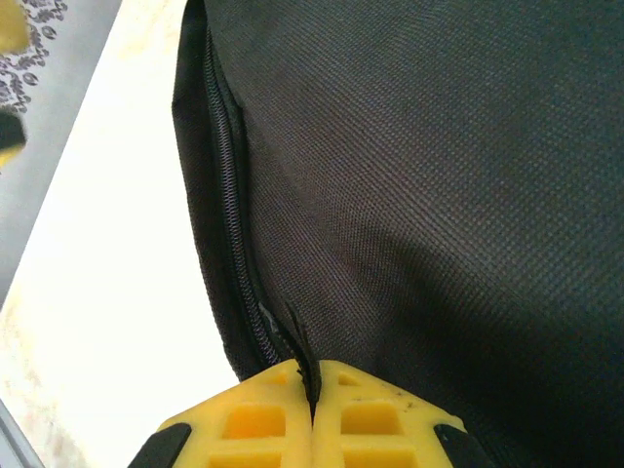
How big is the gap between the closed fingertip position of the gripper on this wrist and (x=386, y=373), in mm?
32

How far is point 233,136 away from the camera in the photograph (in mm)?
150

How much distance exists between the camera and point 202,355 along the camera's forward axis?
0.851 feet

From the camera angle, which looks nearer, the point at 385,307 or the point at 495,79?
the point at 495,79

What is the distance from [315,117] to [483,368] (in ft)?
0.274

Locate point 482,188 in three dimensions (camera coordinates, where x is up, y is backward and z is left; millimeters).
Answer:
(11, -84, -37)

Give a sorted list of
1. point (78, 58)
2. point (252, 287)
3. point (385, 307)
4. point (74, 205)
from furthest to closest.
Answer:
1. point (78, 58)
2. point (74, 205)
3. point (252, 287)
4. point (385, 307)

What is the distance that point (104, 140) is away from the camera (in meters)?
0.402

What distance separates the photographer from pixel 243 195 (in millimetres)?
147

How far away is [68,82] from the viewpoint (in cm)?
46.9

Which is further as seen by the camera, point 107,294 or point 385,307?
point 107,294

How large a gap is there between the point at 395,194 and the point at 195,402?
0.728 feet

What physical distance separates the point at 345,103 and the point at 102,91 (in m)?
0.424

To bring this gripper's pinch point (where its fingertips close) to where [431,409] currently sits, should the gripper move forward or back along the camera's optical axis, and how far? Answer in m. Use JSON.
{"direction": "back", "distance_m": 0.026}

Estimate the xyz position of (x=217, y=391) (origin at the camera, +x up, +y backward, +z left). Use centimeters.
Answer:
(-9.9, -24.6, 6.1)

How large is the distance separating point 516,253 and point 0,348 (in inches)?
20.98

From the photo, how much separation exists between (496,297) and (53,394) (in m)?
0.404

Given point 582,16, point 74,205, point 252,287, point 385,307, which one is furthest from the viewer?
point 74,205

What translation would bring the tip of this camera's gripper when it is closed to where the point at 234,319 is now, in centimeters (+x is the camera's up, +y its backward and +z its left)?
(0.7, -3.9, 2.7)

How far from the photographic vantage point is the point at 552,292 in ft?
0.252

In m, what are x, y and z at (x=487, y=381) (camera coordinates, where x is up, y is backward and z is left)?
(-0.035, -0.094, -0.043)

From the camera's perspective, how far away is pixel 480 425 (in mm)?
99

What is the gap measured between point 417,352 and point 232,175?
3.59 inches

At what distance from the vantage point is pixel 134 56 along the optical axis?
41.0cm

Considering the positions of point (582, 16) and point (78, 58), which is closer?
point (582, 16)

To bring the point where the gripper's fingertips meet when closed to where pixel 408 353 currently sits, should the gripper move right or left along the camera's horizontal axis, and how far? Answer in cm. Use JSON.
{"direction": "right", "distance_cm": 2.7}

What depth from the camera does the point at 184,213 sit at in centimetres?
30.4
